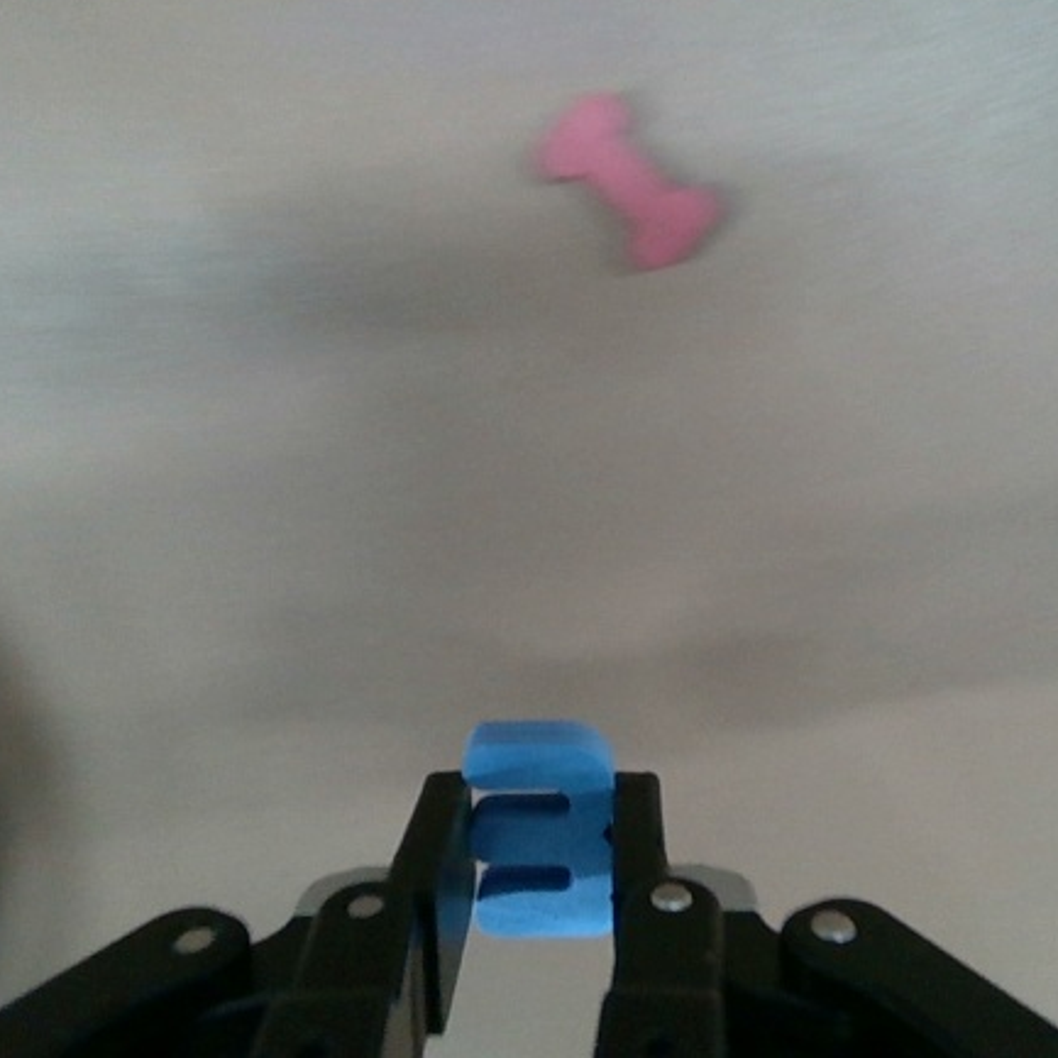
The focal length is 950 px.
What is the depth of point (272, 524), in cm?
19.6
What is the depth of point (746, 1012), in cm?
10.6
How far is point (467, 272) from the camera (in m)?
0.178
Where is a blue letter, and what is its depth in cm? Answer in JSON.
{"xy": [541, 863], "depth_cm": 15.1}
